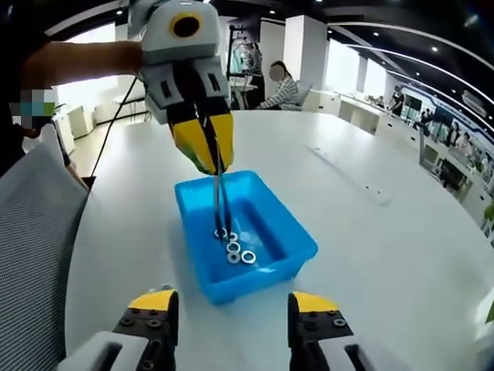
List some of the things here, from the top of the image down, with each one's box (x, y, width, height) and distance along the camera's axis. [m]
1. gray mesh chair: [297, 80, 15, 28], 2.040 m
2. blue plastic tray: [175, 171, 143, 133], 0.270 m
3. metal washer: [241, 250, 15, 14], 0.232 m
4. metal washer: [227, 252, 14, 12], 0.230 m

